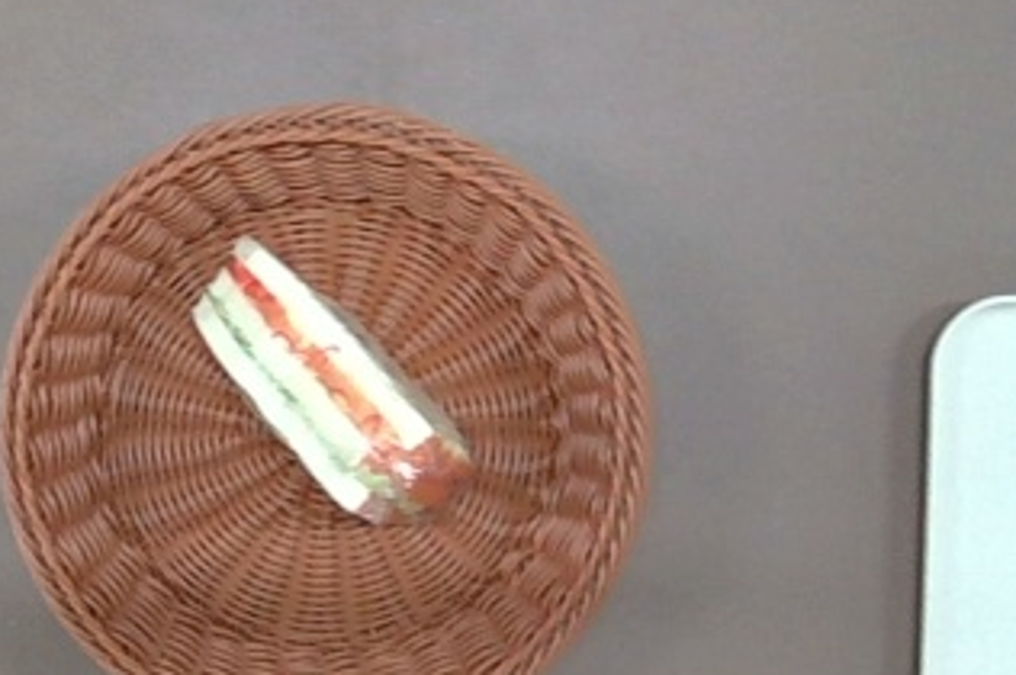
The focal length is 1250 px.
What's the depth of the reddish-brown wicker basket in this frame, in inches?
24.3 inches

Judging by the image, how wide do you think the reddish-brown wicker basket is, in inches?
11.5 inches

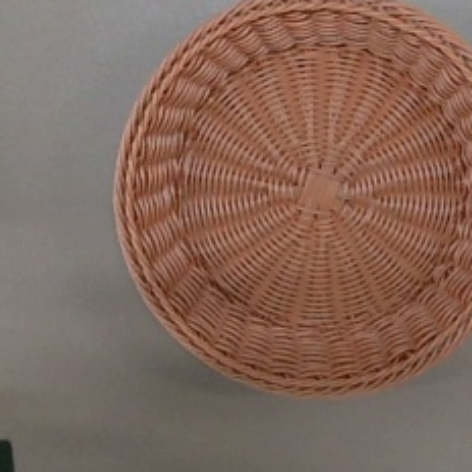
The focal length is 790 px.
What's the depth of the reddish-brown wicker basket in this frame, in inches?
23.6 inches

